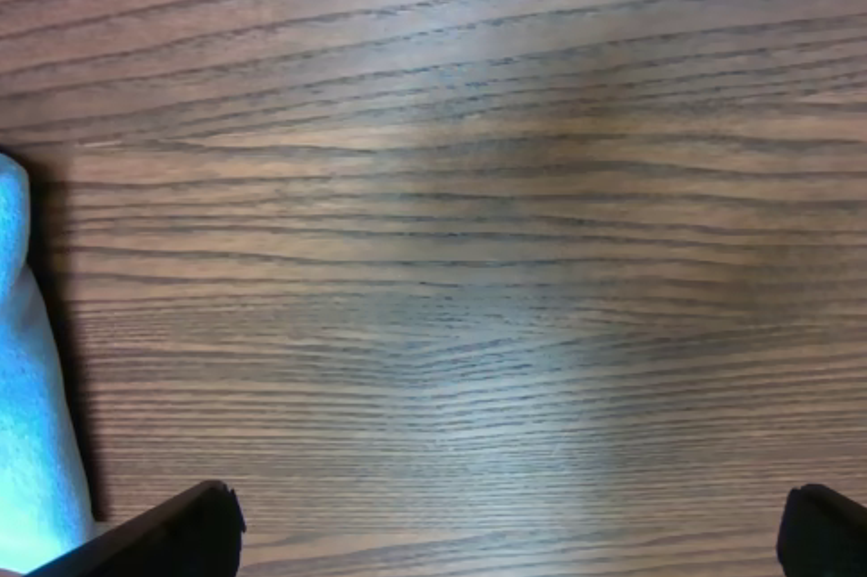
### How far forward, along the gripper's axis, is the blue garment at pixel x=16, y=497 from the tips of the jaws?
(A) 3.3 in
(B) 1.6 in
(A)

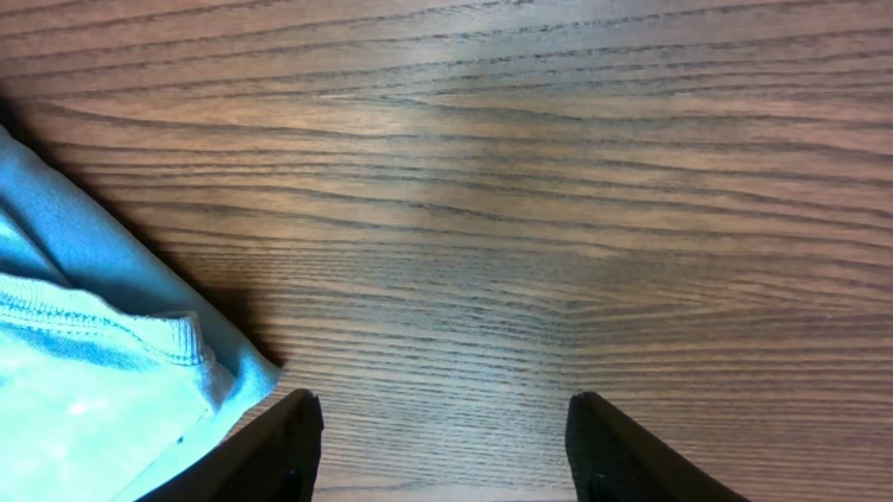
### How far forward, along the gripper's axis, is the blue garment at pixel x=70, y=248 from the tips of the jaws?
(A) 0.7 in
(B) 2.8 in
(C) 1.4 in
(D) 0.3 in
(B)

